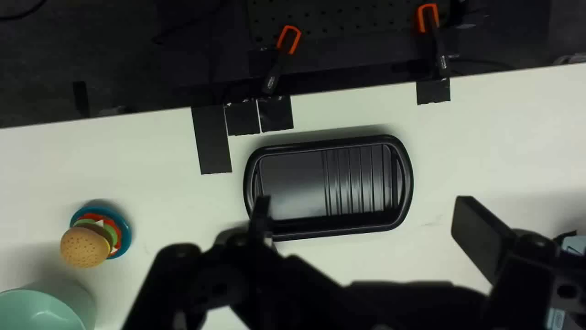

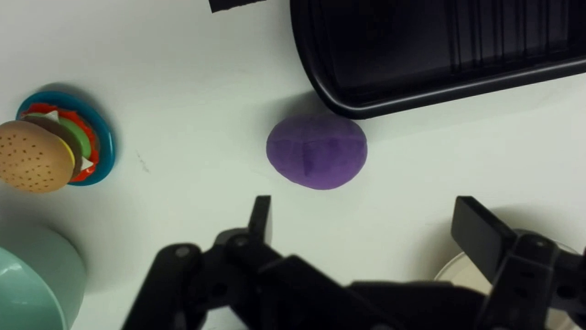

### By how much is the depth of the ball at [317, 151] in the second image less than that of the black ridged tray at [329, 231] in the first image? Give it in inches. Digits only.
10.8

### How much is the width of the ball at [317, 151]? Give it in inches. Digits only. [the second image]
3.2

